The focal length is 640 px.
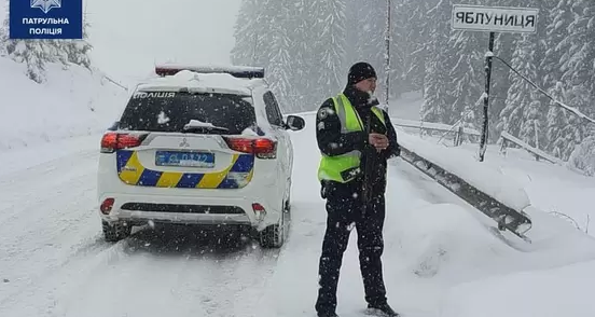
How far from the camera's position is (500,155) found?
2172 centimetres

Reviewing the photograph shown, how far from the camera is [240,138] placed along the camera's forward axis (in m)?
6.34

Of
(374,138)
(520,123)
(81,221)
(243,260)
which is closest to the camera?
(374,138)

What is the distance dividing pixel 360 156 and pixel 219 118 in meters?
2.25

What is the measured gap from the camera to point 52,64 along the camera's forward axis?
24913 mm

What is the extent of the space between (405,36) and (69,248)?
6876 centimetres

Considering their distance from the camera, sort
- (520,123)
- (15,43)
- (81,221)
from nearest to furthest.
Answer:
(81,221), (15,43), (520,123)

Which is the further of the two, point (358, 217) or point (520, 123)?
point (520, 123)

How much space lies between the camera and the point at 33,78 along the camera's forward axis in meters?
22.5

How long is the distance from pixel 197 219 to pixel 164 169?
0.60 metres

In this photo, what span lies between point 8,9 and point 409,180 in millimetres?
19152

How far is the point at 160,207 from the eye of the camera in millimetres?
6314

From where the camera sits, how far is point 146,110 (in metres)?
6.57

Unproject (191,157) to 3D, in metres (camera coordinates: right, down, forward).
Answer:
(-1.05, -0.01, 6.26)

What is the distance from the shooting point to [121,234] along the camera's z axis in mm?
7023

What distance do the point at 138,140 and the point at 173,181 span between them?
1.75ft

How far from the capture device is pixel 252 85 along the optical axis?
7.11 meters

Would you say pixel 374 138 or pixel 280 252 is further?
pixel 280 252

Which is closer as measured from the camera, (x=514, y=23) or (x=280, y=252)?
(x=280, y=252)

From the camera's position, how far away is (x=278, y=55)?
59726mm

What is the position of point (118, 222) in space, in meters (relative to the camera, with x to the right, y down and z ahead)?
(-1.88, 0.67, 6.64)

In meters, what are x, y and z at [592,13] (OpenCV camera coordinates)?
(17.51, -8.61, 37.79)

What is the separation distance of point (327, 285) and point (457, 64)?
50697mm
